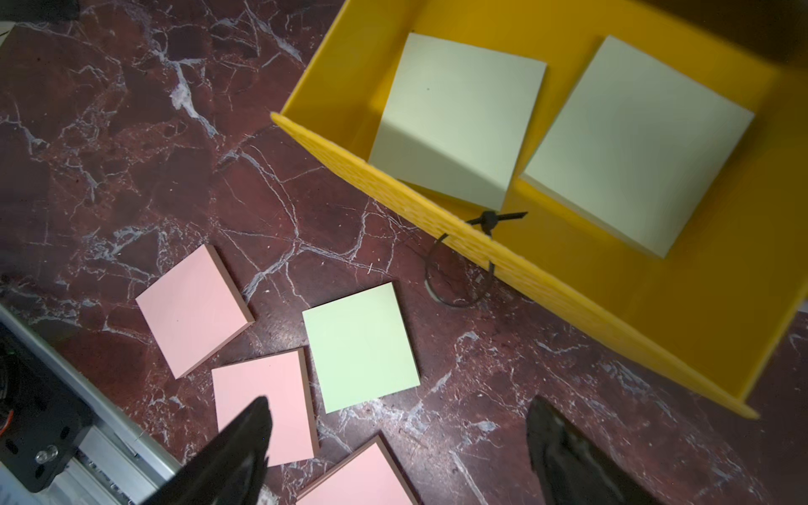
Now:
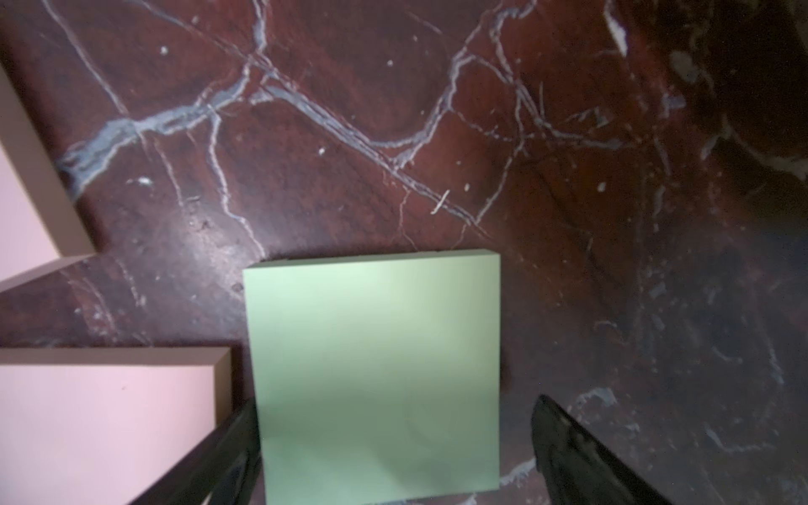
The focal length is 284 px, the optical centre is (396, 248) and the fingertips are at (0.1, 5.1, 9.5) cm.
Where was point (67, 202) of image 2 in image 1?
[245, 304]
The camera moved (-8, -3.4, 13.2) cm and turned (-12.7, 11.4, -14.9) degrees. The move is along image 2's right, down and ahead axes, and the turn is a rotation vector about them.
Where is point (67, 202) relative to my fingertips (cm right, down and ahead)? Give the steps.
In image 1: (245, 304)
Lens distortion: small
With the camera's turn undone = (245, 304) rotated by (12.7, -11.4, 14.9) degrees = (161, 190)
Disparity in x = 161 - 67 = 94 px
Pixels from centre = 161 - 396 = -235 px
Depth = (focal length * move right - pixels from centre * move ahead) / disparity = (284 * (-8) - (-235) * 13.2) / 94 = (-2272 - (-3102)) / 94 = 830 / 94 = 8.8 cm
Right of the camera = (x - centre x) * depth / focal length = (67 - 396) * 8.8 / 284 = -10.2 cm
Down from the camera = (y - centre y) * depth / focal length = (202 - 248) * 8.8 / 284 = -1.4 cm
From the fingertips = (right, down, depth) - fingertips = (-10.2, -1.4, 8.8) - (0.1, 5.1, 9.5) = (-10.3, -6.5, -0.7) cm
Is that point where the fingertips would close? no
